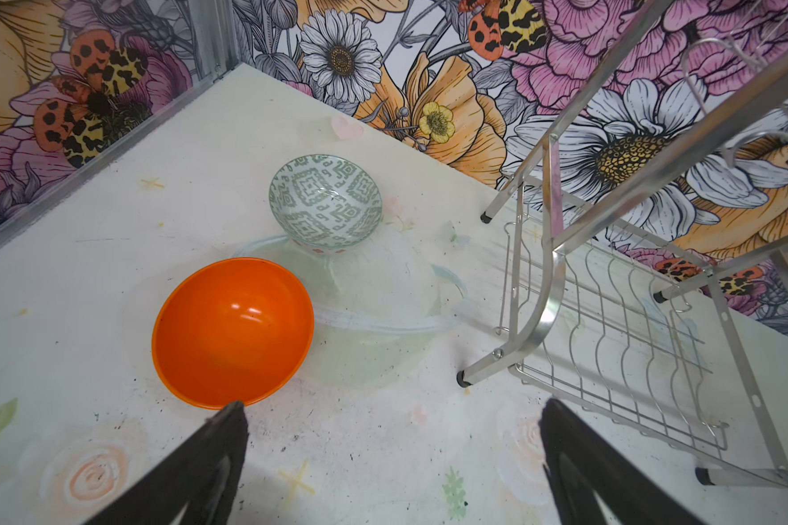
The scene depth at the orange bowl seen at (233, 333) is 10.4 in.
The approach-axis offset between the TCP and the blue floral bowl seen at (324, 194) is 11.7 in.
In the photo, the orange bowl seen at (233, 333) is found to the left of the gripper.
